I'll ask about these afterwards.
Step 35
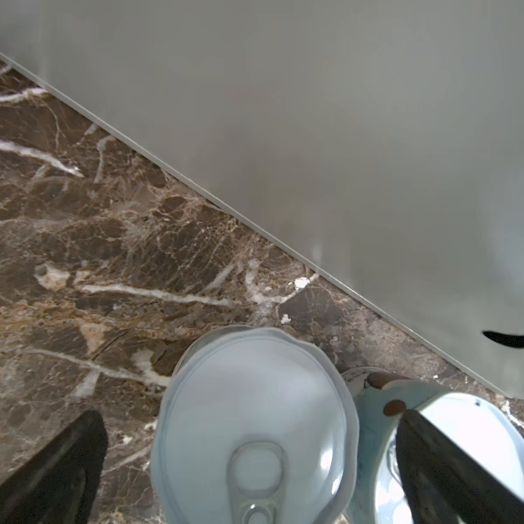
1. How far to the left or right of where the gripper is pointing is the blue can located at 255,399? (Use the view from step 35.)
right: 0.3 centimeters
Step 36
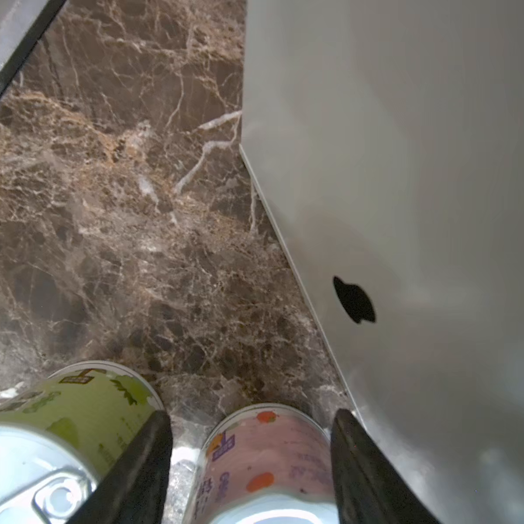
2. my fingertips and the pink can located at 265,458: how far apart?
1.6 centimeters
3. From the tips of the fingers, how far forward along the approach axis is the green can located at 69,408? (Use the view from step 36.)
0.9 centimeters
